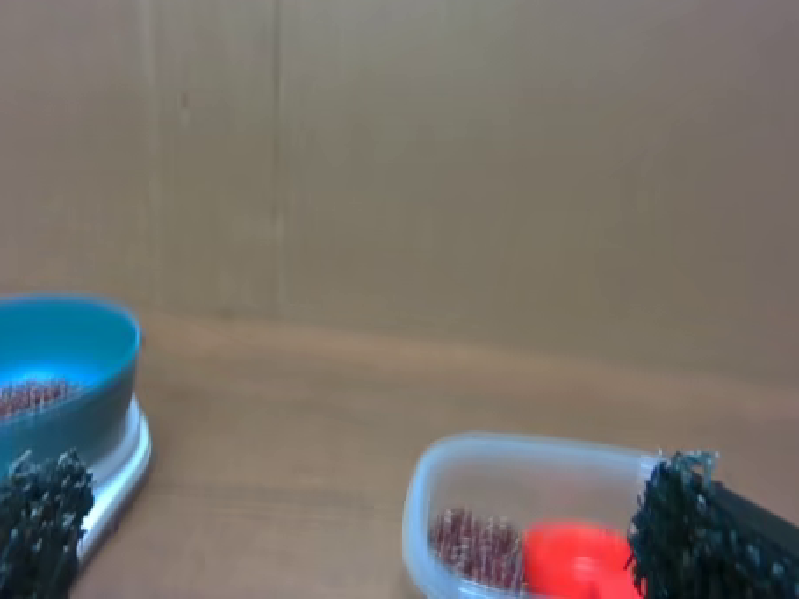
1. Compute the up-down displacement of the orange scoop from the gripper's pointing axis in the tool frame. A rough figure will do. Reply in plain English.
Looks like 18cm down.
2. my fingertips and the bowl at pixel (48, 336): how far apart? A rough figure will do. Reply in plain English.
Looks like 40cm.
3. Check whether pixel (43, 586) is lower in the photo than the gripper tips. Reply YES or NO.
YES.
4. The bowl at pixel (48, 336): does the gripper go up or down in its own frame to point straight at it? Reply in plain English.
Go down.
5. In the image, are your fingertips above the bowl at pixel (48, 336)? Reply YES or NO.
NO.
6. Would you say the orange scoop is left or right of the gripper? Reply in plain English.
Hmm, right.
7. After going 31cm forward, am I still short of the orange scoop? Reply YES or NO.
NO
